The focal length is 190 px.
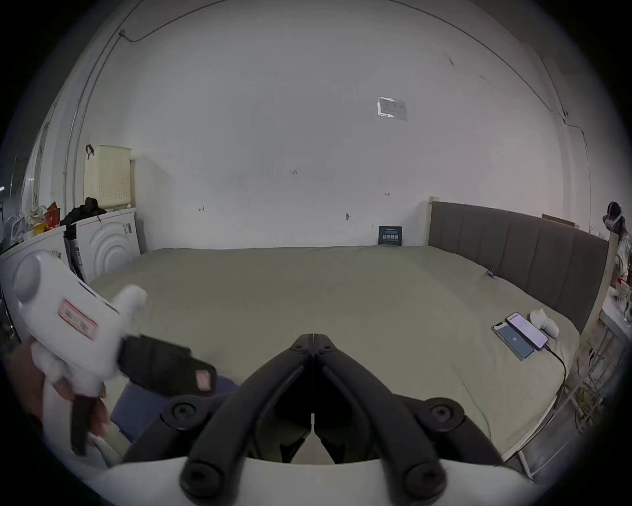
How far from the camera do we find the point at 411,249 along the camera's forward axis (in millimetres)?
1059

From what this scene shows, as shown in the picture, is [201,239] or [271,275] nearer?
[271,275]

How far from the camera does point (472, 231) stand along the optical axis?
2.367ft

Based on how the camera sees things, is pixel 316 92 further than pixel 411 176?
No

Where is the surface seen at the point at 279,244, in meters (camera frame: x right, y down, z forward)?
(-0.235, -0.058, 1.202)

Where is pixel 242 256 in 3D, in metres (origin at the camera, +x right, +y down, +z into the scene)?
(-0.406, 0.015, 0.979)

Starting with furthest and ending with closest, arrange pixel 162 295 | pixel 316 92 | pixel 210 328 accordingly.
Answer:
pixel 316 92, pixel 162 295, pixel 210 328

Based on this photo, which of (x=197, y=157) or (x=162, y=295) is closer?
(x=162, y=295)

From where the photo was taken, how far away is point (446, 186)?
3.746 ft

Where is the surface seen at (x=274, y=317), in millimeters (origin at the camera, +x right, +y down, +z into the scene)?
(-107, 163, 453)

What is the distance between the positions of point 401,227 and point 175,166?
65.97 inches

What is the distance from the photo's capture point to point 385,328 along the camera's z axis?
40.2cm

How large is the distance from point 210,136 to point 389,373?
1.475 m

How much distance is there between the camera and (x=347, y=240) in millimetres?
1224

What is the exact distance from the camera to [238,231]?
3.822 ft

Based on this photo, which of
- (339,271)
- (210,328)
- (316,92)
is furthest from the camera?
(316,92)

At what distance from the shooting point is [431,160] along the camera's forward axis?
1087 millimetres

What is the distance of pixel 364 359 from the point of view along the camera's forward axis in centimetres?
31.6

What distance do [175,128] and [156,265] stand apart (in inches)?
39.27

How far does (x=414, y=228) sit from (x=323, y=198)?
68.6 centimetres

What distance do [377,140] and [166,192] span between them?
153.2 cm

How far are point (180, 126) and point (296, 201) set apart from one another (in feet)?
3.505

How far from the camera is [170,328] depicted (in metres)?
0.360
